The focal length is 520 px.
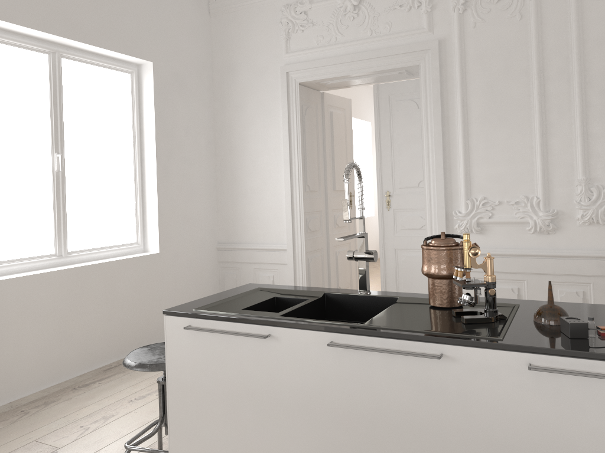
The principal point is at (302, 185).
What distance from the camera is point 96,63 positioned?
4497 millimetres

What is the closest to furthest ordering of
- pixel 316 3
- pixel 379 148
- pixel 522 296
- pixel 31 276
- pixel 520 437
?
pixel 520 437, pixel 31 276, pixel 522 296, pixel 316 3, pixel 379 148

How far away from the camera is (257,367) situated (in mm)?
1896

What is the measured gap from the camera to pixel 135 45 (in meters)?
4.67

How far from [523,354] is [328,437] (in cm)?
71

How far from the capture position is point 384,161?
17.5ft

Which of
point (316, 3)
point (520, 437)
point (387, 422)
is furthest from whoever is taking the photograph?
point (316, 3)

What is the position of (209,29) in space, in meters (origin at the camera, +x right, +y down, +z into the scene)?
(-1.00, -1.67, 5.62)

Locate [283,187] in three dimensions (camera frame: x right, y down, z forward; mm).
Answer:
(-192, 31, 5230)

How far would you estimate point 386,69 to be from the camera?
4.72m

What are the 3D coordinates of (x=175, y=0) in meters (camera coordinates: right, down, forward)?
(-1.25, -1.83, 5.16)

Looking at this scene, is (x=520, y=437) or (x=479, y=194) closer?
(x=520, y=437)

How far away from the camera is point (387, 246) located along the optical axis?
5311mm

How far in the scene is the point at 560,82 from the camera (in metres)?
4.05

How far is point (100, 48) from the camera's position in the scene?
14.2 feet

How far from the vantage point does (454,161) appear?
14.6 ft

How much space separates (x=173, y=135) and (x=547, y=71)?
3335 mm

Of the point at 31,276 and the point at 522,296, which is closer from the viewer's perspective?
the point at 31,276

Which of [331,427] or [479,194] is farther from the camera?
[479,194]

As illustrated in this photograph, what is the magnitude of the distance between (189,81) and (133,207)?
4.62 ft

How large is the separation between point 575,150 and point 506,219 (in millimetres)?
742

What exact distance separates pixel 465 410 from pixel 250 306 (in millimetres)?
945

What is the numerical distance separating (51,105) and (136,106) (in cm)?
87
